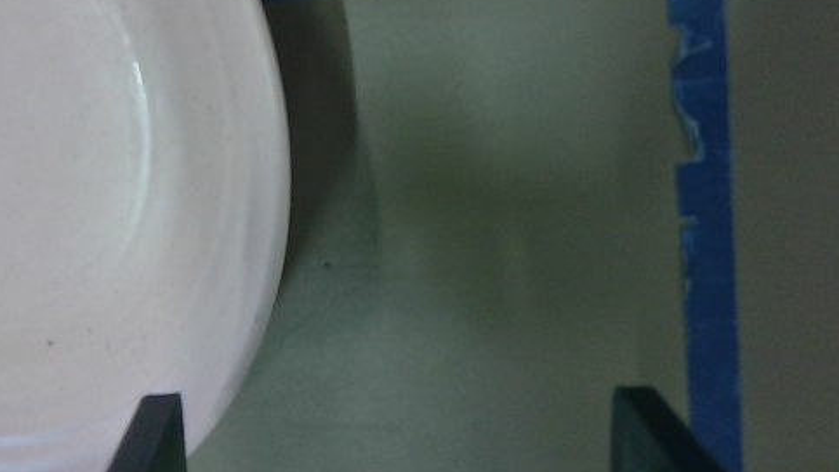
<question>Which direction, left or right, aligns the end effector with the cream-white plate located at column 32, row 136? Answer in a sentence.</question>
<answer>The lateral correction needed for the cream-white plate located at column 32, row 136 is to the left.</answer>
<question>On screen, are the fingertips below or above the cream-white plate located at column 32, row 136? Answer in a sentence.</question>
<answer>The fingertips appear below the cream-white plate located at column 32, row 136 in the camera image.</answer>
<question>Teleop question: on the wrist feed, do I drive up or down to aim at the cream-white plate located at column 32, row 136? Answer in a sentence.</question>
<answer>To aim directly at the cream-white plate located at column 32, row 136, the end effector must shift, in its own camera frame, up.</answer>
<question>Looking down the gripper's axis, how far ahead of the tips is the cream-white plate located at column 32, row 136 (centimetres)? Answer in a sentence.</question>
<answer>Depth-wise, along the approach, the cream-white plate located at column 32, row 136 lies in front of the fingers by 3.3 centimetres.</answer>
